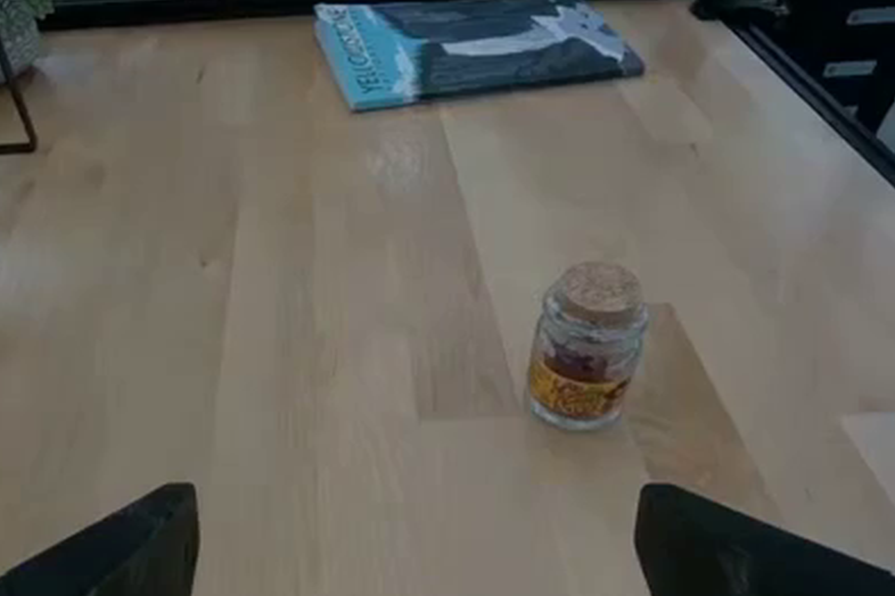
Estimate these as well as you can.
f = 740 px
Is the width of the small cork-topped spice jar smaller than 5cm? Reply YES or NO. YES.
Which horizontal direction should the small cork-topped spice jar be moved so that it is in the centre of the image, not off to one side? Left.
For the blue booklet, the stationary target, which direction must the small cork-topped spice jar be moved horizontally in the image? Left.
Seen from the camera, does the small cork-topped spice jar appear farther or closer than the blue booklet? Closer.
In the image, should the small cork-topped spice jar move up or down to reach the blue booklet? Up.
